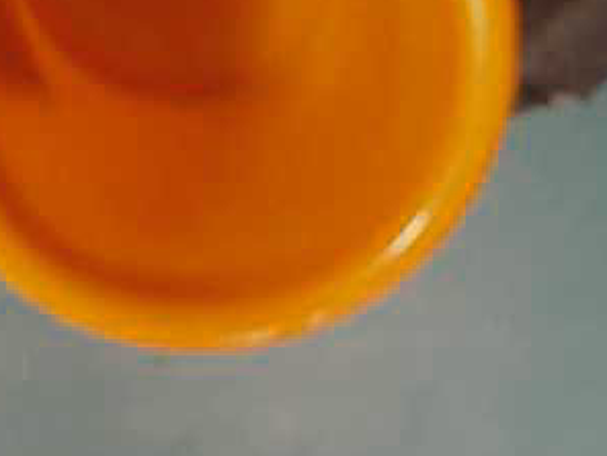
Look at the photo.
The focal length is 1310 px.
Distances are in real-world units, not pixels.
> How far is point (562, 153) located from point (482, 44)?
12.9 centimetres.
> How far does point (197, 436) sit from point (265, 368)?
2.0 centimetres.
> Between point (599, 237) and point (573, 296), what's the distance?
1.3 centimetres.
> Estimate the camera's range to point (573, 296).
24.9 centimetres.
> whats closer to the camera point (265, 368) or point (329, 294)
Point (329, 294).
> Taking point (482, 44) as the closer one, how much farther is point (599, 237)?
13.5 centimetres.
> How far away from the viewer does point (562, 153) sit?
23.3 centimetres.
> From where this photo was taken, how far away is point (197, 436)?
25.4 centimetres.
